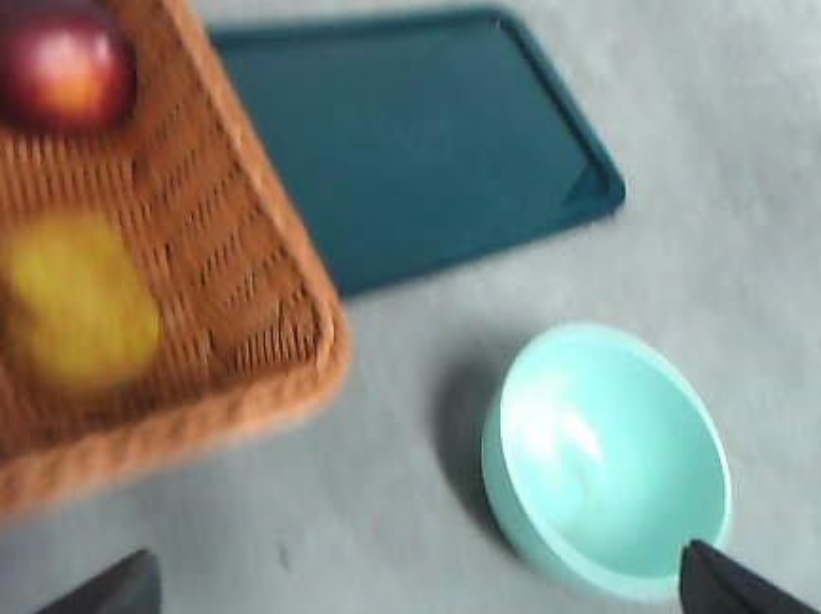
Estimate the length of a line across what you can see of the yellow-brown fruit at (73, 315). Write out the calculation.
Physical span ≈ 6.6 cm
Edges: (32, 218), (106, 391)
Span in pixels = sqrt((106 - 32)^2 + (391 - 218)^2) = 188 px
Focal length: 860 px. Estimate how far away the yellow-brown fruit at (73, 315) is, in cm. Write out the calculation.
Distance = focal length * physical span / span in pixels = 860 * 6.6 / 188 = 30.2 cm
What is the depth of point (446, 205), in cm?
47.3
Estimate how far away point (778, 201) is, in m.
0.615
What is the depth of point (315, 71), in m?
0.477
